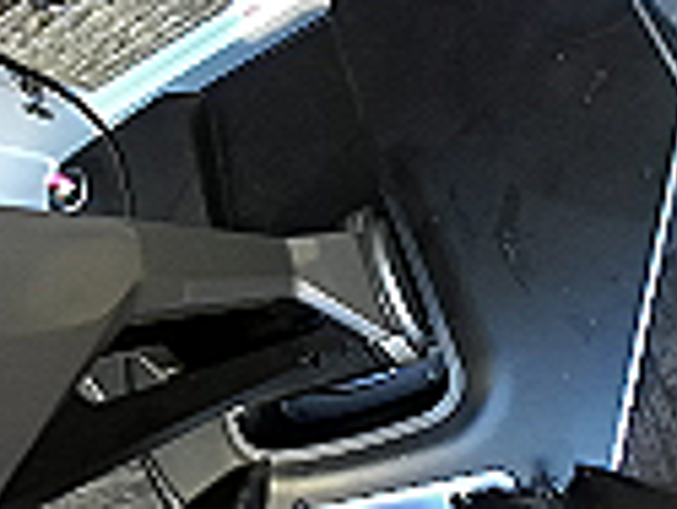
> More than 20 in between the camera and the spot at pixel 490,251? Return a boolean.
False
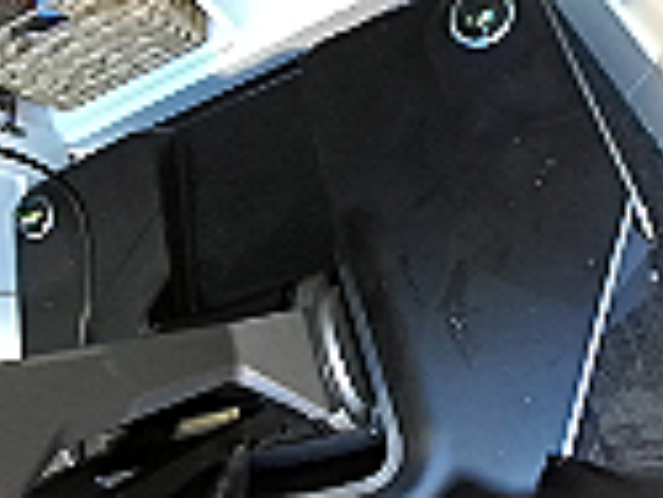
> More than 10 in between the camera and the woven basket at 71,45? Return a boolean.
True
